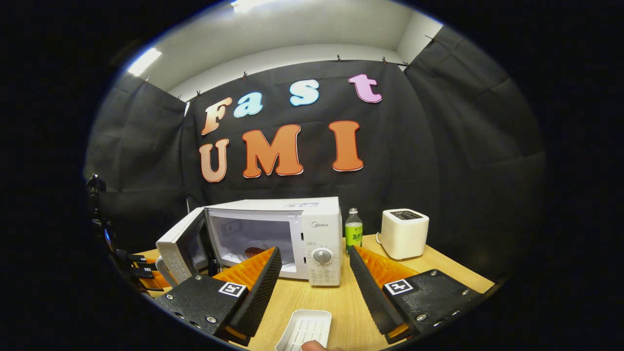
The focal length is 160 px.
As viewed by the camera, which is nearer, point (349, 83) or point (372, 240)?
point (372, 240)

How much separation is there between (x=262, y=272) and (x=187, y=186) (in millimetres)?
1127

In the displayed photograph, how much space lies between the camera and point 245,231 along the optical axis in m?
0.611

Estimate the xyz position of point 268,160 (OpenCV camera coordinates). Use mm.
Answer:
(-239, -114, 795)

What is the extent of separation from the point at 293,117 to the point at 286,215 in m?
0.653

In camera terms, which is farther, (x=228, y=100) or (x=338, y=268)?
(x=228, y=100)

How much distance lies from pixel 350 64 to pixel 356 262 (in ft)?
3.992

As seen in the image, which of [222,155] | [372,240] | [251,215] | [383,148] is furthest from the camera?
[222,155]

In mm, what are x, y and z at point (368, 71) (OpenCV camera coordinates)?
(372, -829, 754)

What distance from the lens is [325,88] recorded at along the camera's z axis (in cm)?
77.8

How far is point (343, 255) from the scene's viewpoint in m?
0.519

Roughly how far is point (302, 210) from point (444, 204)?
0.785 meters

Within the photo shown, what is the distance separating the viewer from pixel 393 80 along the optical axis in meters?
0.729

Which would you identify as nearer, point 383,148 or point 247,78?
point 383,148

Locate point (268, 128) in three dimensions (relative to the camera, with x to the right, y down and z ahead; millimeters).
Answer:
(-253, -322, 804)

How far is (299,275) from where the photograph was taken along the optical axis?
1.145 ft

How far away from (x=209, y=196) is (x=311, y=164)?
715mm

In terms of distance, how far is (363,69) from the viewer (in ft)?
2.487

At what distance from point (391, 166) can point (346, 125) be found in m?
0.336

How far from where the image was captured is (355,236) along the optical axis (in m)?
0.494

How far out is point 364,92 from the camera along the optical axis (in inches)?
29.54

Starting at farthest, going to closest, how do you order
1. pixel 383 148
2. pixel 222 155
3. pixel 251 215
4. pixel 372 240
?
pixel 222 155 > pixel 383 148 > pixel 372 240 > pixel 251 215

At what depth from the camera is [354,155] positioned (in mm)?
749
